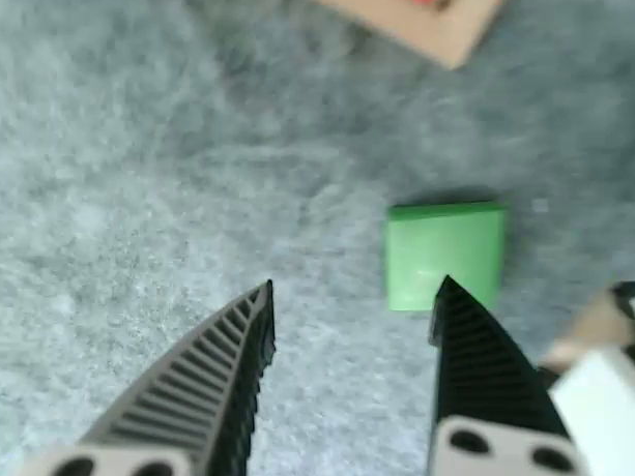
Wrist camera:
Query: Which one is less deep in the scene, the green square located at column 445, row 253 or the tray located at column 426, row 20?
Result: tray
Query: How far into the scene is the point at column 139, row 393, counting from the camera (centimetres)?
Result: 8.8
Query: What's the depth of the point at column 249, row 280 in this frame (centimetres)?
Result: 16.7
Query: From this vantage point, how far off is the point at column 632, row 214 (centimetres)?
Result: 15.0
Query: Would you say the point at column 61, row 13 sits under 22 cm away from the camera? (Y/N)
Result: Y.
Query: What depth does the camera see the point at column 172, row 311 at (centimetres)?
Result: 17.5
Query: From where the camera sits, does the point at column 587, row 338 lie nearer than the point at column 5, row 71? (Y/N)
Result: N.
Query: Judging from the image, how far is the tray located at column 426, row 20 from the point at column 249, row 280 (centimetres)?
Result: 10.0
